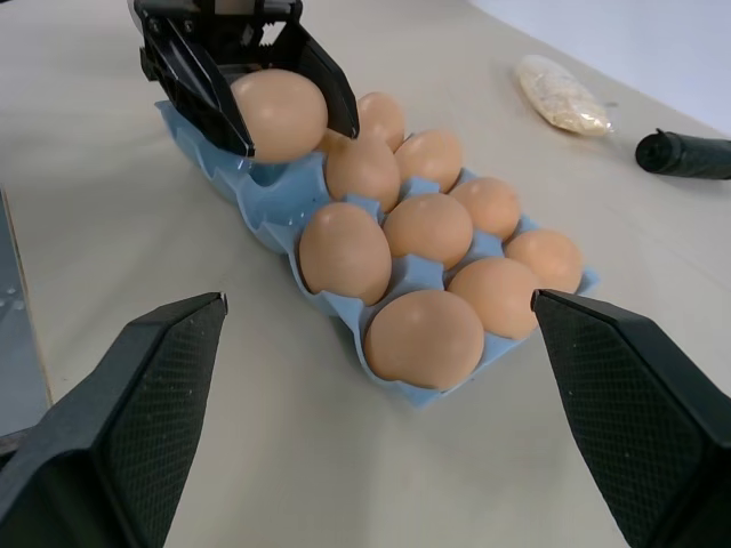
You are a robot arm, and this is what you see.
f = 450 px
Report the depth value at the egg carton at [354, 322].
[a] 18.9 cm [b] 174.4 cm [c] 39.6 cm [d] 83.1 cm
a
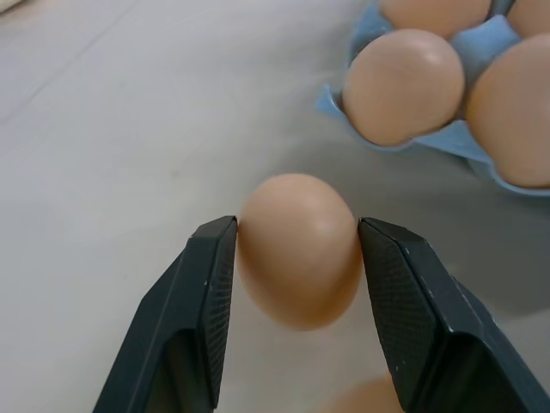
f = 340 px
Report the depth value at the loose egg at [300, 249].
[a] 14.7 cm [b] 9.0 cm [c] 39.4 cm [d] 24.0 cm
b
